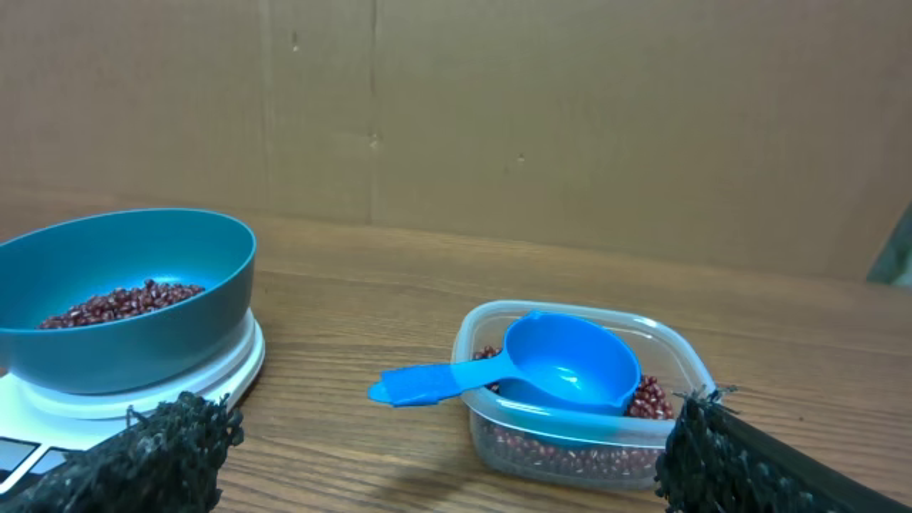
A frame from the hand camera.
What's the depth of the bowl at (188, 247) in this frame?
approximately 38.2 centimeters
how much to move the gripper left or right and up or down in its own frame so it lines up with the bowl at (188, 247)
left by 22.1 centimeters, down by 8.2 centimeters
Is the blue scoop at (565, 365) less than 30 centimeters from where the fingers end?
yes
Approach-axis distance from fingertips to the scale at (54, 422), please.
approximately 13.6 centimeters
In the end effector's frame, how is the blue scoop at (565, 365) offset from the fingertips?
right by 7.8 centimeters, down by 13.6 centimeters, forward by 19.3 centimeters
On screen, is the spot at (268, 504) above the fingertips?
no
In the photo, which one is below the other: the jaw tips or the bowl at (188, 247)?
the jaw tips
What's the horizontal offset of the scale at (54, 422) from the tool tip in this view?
left by 24.1 centimeters
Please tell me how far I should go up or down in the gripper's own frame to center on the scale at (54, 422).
down by 13.6 centimeters
